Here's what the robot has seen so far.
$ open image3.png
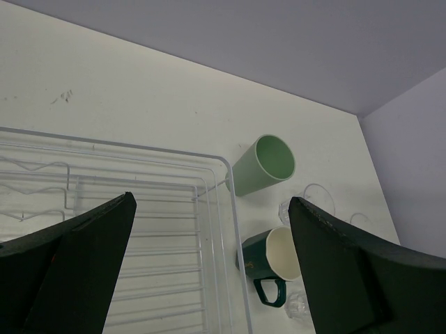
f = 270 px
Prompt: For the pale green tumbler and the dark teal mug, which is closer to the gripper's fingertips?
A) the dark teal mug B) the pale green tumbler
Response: A

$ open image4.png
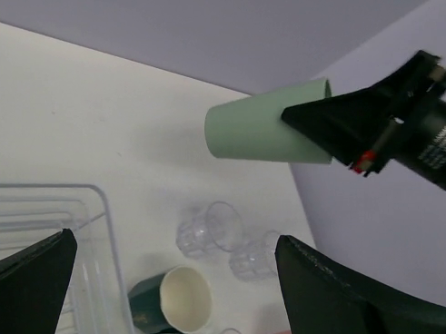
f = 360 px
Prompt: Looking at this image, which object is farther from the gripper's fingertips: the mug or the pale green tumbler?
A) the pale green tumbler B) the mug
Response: B

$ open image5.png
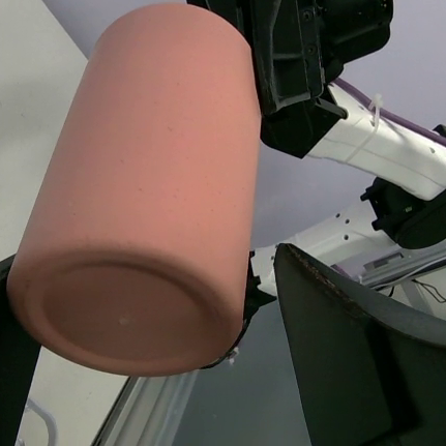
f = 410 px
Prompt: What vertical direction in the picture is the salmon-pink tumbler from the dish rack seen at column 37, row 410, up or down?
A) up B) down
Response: A

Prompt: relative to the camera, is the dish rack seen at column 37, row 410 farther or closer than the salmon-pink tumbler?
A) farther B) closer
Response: A

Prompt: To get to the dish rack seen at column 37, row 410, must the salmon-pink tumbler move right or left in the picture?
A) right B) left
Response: B

